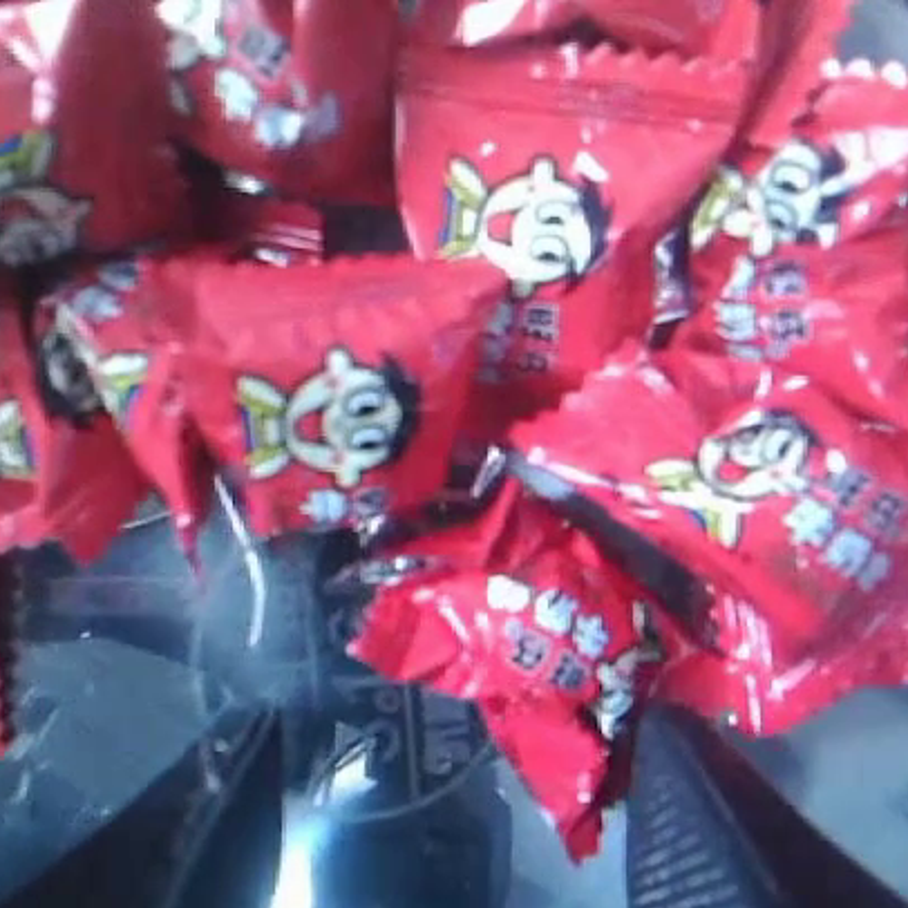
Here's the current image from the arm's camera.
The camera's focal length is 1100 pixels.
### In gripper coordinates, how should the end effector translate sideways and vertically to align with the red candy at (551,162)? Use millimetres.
right 9, up 65

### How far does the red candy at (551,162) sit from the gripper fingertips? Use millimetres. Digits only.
66

